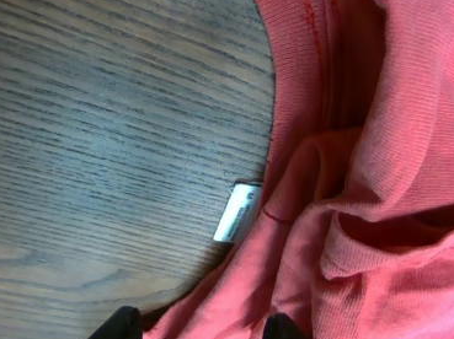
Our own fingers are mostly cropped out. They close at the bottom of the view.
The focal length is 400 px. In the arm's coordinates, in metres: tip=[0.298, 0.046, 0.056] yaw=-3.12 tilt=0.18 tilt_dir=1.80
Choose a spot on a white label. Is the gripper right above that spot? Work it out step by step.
White label: pixel (241, 209)
Going straight down, the gripper lands at: (197, 171)
Gap right in the image ≈ 0.018 m
Gap up in the image ≈ -0.018 m
Image right, in the arm's axes = (cos(yaw), sin(yaw)) = (cos(-3.12), sin(-3.12)) = (-1.000, -0.022)
Image up, in the arm's axes = (-sin(yaw), cos(yaw)) = (0.022, -1.000)
Move = gap right × image right + gap up × image up = 0.018 × (-1.000, -0.022) + (-0.018) × (0.022, -1.000) = (-0.018, 0.018) m
New position = tip + move = (0.298, 0.046) + (-0.018, 0.018) = (0.280, 0.064) m
Distance to move = √((-0.018)² + 0.018²) = 0.025 m
Lined up (within 0.02 m)? 0.025 ≥ 0.02, so no
